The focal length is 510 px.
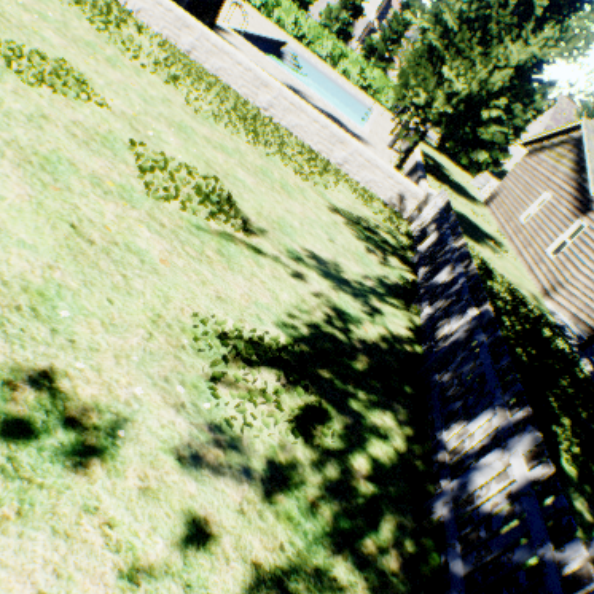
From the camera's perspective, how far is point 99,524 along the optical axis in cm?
284

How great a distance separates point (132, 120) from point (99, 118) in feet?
2.62

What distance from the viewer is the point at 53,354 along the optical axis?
3.61 m

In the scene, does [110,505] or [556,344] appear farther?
[556,344]

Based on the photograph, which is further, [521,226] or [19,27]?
[521,226]

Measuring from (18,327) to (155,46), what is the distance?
36.8ft

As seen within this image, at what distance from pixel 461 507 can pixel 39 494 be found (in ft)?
11.6

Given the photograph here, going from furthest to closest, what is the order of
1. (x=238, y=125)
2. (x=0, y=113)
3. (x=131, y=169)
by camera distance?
(x=238, y=125)
(x=131, y=169)
(x=0, y=113)

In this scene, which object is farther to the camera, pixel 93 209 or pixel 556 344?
pixel 556 344

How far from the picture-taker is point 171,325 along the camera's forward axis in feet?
15.4

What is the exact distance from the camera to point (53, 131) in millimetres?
6280

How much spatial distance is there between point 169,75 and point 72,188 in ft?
23.1

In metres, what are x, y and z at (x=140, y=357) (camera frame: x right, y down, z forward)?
(-1.30, 0.51, 4.13)

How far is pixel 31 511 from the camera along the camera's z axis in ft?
8.75

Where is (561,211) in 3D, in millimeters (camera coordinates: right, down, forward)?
(10586, -3365, 21539)

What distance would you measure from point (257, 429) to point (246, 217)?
4264 mm

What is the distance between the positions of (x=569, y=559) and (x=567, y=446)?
228 inches

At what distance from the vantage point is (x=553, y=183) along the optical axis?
79.1ft

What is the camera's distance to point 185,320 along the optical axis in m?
4.89

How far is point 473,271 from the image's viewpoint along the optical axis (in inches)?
317

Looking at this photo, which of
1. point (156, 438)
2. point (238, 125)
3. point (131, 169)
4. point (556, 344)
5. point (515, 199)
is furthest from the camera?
point (515, 199)

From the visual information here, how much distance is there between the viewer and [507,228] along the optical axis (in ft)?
83.5

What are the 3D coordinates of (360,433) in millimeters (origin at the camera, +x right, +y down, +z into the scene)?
(643, 1422, 5187)
